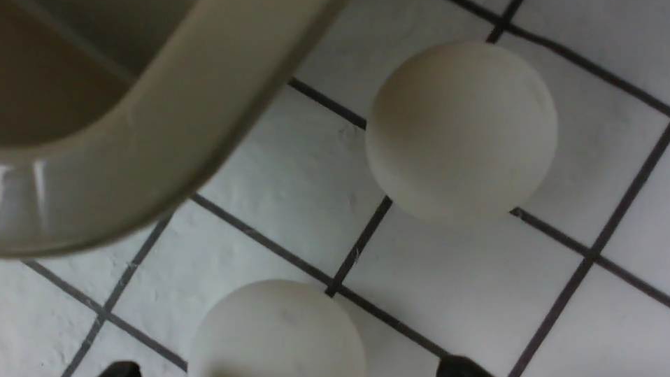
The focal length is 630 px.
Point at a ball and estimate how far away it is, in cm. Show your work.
Location: (461, 126)
Endpoints: (366, 132), (557, 132)
Size in the image = 557 - 366 = 191 px
Physical size ≈ 4.0 cm
Depth = focal length * physical size / size in the image = 630 * 4.0 / 191 = 13.2 cm
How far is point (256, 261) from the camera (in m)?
0.17
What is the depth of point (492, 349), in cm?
15.6
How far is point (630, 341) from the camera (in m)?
0.15
